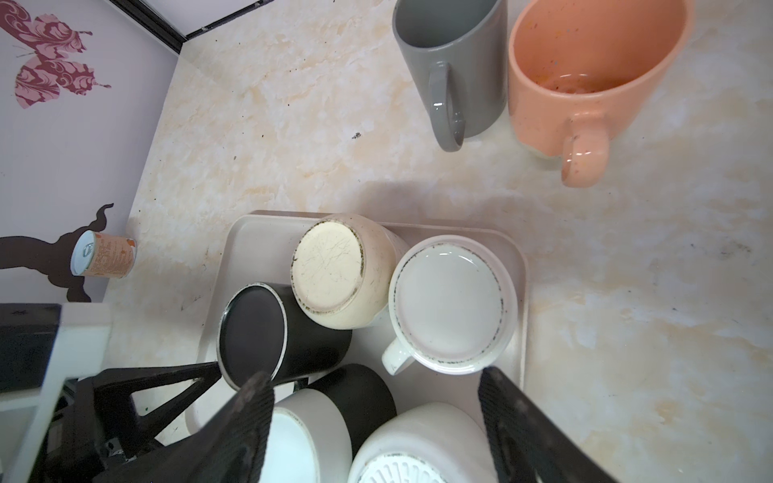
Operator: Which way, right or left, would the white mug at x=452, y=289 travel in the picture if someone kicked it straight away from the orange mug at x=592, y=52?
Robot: left
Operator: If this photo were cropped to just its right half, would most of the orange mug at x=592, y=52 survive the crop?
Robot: yes
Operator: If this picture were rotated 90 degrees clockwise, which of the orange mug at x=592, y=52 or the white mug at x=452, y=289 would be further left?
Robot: the white mug
